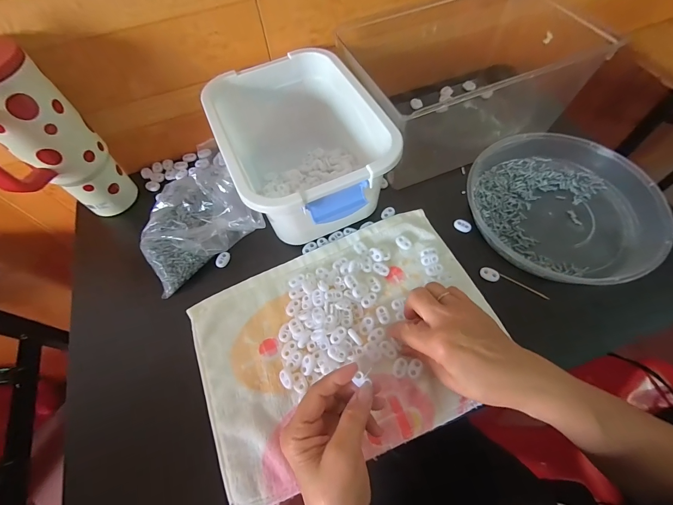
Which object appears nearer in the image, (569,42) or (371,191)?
(371,191)

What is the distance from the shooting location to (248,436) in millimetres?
324

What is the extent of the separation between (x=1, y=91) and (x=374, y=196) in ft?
1.35

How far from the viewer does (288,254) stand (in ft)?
1.72

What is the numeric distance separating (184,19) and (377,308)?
42.1 cm

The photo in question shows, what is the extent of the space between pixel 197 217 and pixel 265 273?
0.389 feet

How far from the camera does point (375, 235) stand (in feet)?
1.39

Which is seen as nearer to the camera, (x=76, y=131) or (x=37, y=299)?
(x=76, y=131)

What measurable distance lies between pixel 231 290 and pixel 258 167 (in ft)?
0.68

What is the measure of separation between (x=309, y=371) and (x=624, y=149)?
1.06 metres

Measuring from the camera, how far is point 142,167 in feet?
1.71

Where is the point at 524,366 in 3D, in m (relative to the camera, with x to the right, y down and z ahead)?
(0.162, 0.098, 0.273)

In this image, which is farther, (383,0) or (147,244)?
(383,0)

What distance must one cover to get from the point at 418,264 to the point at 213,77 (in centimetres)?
38.6

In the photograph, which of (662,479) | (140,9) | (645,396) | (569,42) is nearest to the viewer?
(662,479)

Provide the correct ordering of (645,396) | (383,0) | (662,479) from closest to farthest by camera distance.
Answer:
(662,479) → (383,0) → (645,396)

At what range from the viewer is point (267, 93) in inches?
18.66

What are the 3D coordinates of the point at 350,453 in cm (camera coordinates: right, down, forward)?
(1.1, 15.6, 24.5)

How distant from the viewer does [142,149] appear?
0.52 m

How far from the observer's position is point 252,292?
39.7 centimetres

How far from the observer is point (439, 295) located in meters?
0.32

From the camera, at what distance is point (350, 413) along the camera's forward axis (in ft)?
0.87

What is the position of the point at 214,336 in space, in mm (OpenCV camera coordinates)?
(-143, 98, 373)
